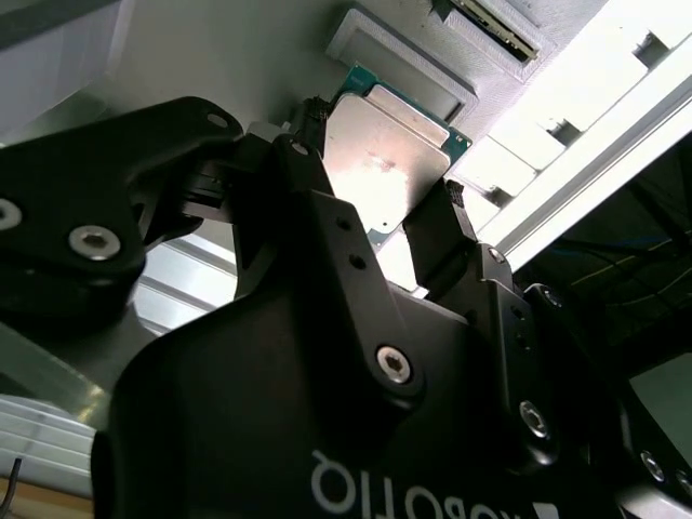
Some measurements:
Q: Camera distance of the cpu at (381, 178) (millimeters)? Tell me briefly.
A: Looks like 152 mm.
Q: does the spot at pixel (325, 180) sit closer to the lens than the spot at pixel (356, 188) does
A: Yep.
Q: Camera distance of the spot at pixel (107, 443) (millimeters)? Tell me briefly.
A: Roughly 57 mm from the viewpoint.
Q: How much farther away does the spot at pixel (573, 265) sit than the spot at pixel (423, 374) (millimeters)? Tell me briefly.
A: 1189 mm farther.
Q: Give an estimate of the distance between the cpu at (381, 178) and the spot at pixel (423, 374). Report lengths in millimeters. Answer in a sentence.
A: My estimate is 94 mm.
